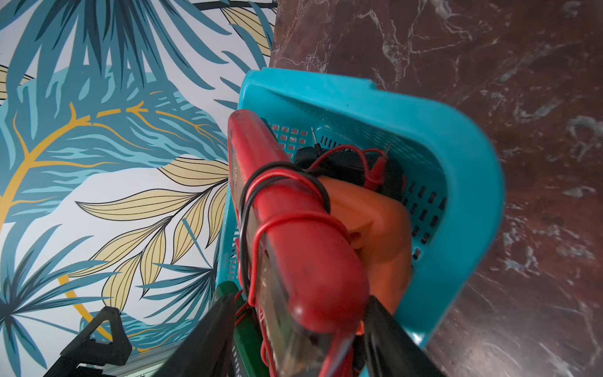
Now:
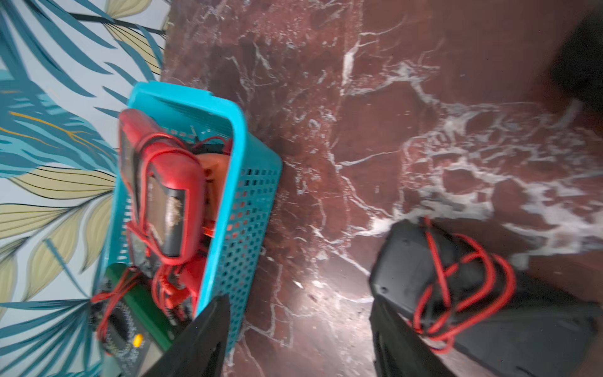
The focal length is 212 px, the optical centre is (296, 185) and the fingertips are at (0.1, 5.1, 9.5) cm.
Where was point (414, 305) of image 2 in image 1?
out of view
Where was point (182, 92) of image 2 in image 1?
[307, 82]
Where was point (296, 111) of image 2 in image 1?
[522, 97]
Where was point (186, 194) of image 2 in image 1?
[330, 340]
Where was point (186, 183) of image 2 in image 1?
[331, 319]
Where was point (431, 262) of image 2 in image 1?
out of view
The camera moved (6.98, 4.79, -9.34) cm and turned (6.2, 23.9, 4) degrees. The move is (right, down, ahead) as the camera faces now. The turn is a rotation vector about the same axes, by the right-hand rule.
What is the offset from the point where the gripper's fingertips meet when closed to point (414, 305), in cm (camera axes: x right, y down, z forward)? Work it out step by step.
Same point in image 1: out of view, so can't triangulate
Depth by eye: about 15.7 cm
Right of the camera: about 8.8 cm
Down from the camera: about 8.3 cm
Offset = (right, down, depth) - fingertips = (8.8, 8.3, 15.7) - (0.1, 5.1, 9.5) = (8.7, 3.2, 6.2) cm
Between the fingers? no
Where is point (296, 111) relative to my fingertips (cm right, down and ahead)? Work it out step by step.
Same point in image 1: (522, 97)
Lens distortion: small
With the camera's turn undone = (522, 97) rotated by (-6.2, -23.9, -4) degrees = (378, 133)
Disparity in x = 378 - 296 = 82 px
Pixels from centre = 378 - 296 = 82 px
Depth = (focal length * move right - pixels from centre * move ahead) / disparity = (212 * 6.98 - 82 * (-9.34)) / 82 = (1479.76 - (-765.88)) / 82 = 2245.64 / 82 = 27.4 cm
Right of the camera: about 0.0 cm
Down from the camera: about -9.0 cm
Offset = (right, down, depth) - fingertips = (0.0, -9.0, 27.4) - (0.1, 5.1, 9.5) = (-0.1, -14.1, 17.9) cm
Between the fingers? no
